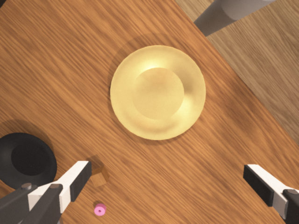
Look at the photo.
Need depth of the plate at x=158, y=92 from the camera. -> 435 mm
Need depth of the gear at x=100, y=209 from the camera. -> 502 mm
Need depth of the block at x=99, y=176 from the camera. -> 457 mm
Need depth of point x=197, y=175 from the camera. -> 488 mm
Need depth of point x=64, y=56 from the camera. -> 423 mm
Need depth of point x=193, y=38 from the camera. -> 411 mm
